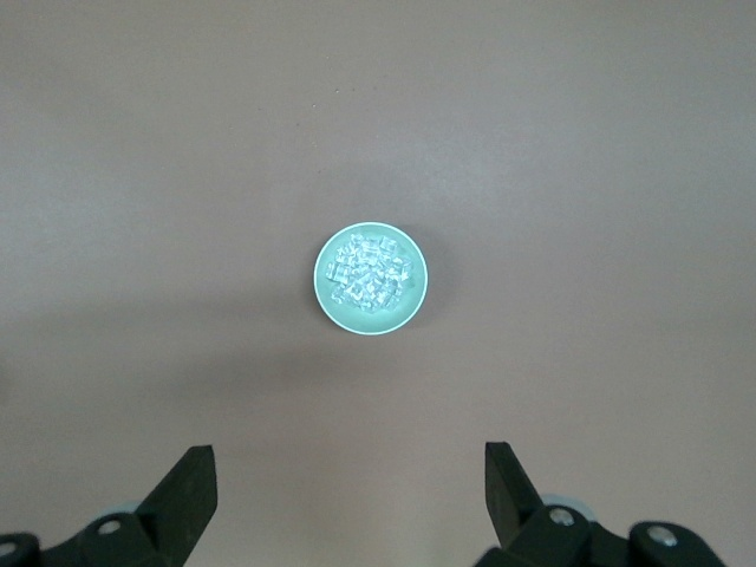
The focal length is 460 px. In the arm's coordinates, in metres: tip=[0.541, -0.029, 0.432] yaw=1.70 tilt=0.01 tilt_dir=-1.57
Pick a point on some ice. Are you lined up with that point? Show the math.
Ice: at (369, 274)
Where the gripper would land: (371, 295)
Gap right in the picture ≈ -0.003 m
Gap up in the picture ≈ 0.026 m
Picture right, in the arm's axes = (cos(yaw), sin(yaw)) = (cos(1.70), sin(1.70)) = (-0.129, 0.992)
Picture up, in the arm's axes = (-sin(yaw), cos(yaw)) = (-0.992, -0.129)
Move = gap right × picture right + gap up × picture up = -0.003 × (-0.129, 0.992) + 0.026 × (-0.992, -0.129) = (-0.025, -0.006) m
Target = tip + move = (0.541, -0.029) + (-0.025, -0.006) = (0.516, -0.035) m
Length of the move = √((-0.025)² + (-0.006)²) = 0.026 m
Lined up (within 0.02 m)? 0.026 ≥ 0.02, so no
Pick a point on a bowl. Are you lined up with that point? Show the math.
Bowl: at (321, 284)
Where the gripper would land: (371, 295)
Gap right in the picture ≈ -0.060 m
Gap up in the picture ≈ 0.016 m
Picture right, in the arm's axes = (cos(yaw), sin(yaw)) = (cos(1.70), sin(1.70)) = (-0.129, 0.992)
Picture up, in the arm's axes = (-sin(yaw), cos(yaw)) = (-0.992, -0.129)
Move = gap right × picture right + gap up × picture up = -0.060 × (-0.129, 0.992) + 0.016 × (-0.992, -0.129) = (-0.008, -0.062) m
Target = tip + move = (0.541, -0.029) + (-0.008, -0.062) = (0.533, -0.091) m
Length of the move = √((-0.008)² + (-0.062)²) = 0.063 m
Lined up (within 0.02 m)? 0.063 ≥ 0.02, so no
